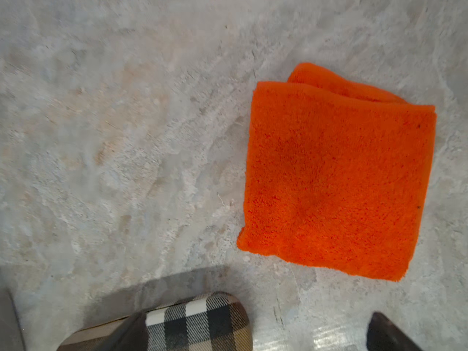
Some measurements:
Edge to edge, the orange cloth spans 14.6 centimeters.
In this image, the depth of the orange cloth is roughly 20.0 centimeters.
